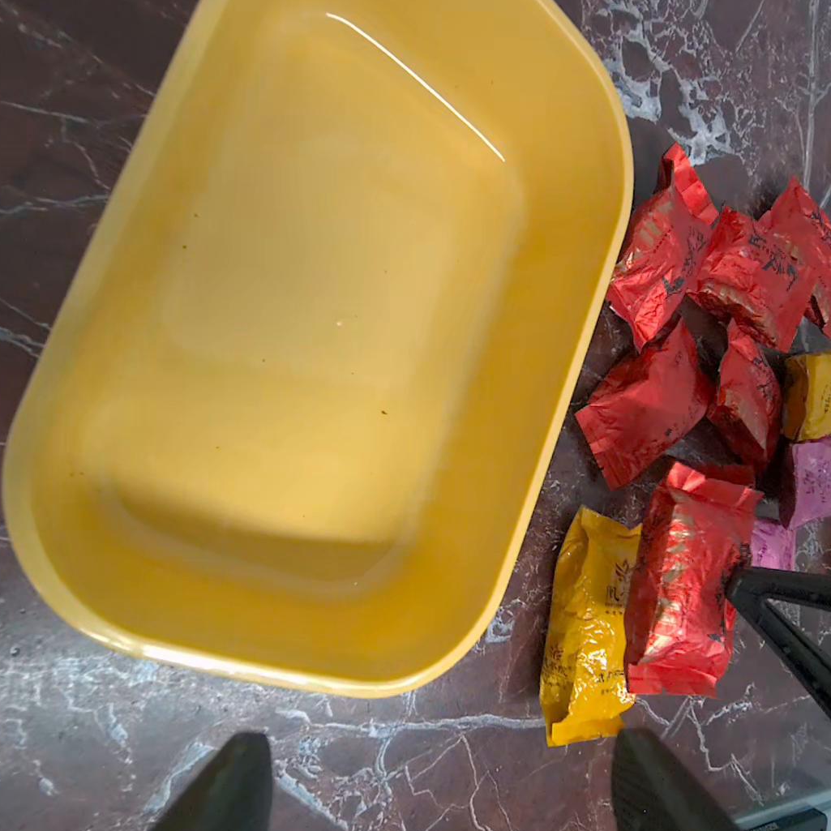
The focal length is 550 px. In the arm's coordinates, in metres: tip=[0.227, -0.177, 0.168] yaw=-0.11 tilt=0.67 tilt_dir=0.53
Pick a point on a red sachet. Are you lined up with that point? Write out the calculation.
Red sachet: pixel (649, 400)
Spot straight below the gripper: (241, 545)
Offset right in the picture ≈ 0.216 m
Offset up in the picture ≈ 0.053 m
Picture right, in the arm's axes = (cos(yaw), sin(yaw)) = (cos(-0.11), sin(-0.11)) = (0.994, -0.110)
Picture up, in the arm's axes = (-sin(yaw), cos(yaw)) = (0.110, 0.994)
Move = offset right × picture right + offset up × picture up = 0.216 × (0.994, -0.110) + 0.053 × (0.110, 0.994) = (0.221, 0.029) m
New position = tip + move = (0.227, -0.177) + (0.221, 0.029) = (0.448, -0.148) m
Length of the move = √(0.221² + 0.029²) = 0.223 m
Lined up (within 0.02 m)? 0.223 ≥ 0.02, so no
